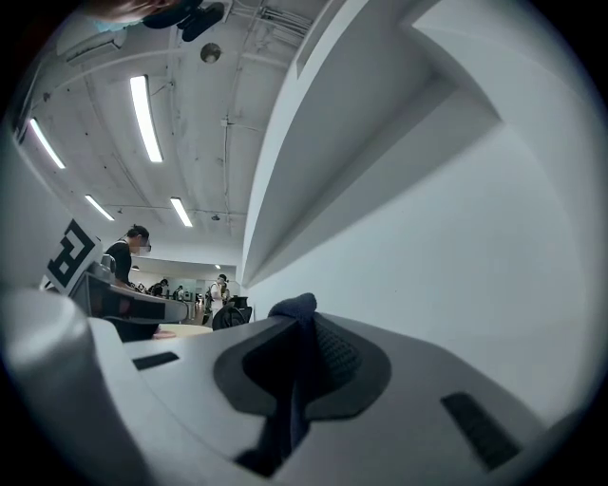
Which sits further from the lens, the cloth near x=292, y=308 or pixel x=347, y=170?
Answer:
pixel x=347, y=170
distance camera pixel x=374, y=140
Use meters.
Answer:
0.237 meters
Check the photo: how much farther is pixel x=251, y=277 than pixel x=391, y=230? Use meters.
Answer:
1.981 meters
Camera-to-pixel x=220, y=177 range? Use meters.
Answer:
2.201 meters
